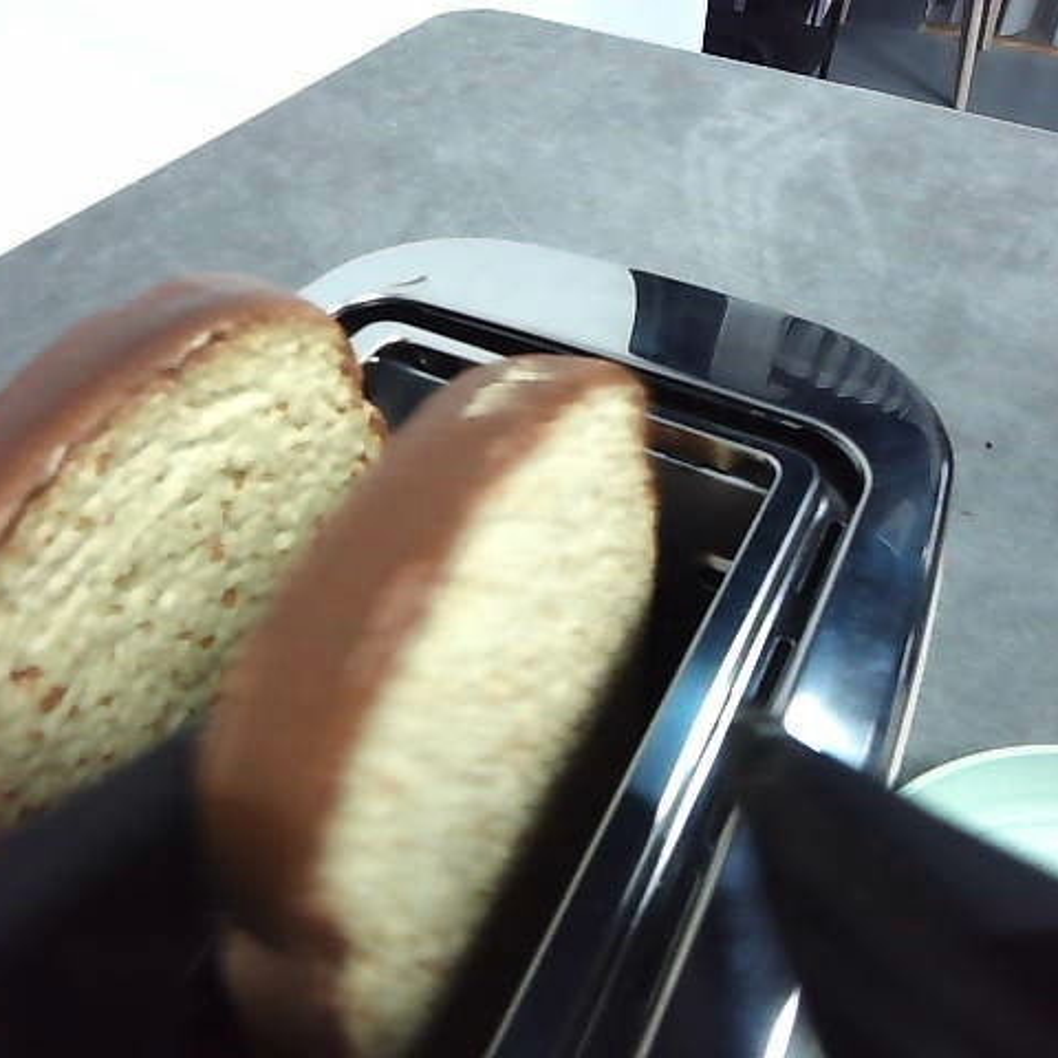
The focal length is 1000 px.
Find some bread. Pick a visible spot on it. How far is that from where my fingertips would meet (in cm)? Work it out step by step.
Where the fingertips would meet: pixel (482, 732), depth: about 13.3 cm
Bread: pixel (415, 688), depth: about 11.4 cm
Forward = object depth - fingertip depth = 11.4 - 13.3 = -1.9 cm
Right of the fingertips: about -0.8 cm
Down from the fingertips: about -0.9 cm
Total distance = sqrt(forward^2 + right^2 + down^2) = sqrt((-1.9)^2 + (-0.8)^2 + (-0.9)^2) = 2.2 cm
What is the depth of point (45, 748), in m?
0.143
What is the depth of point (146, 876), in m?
0.099
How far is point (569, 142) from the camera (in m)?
0.719
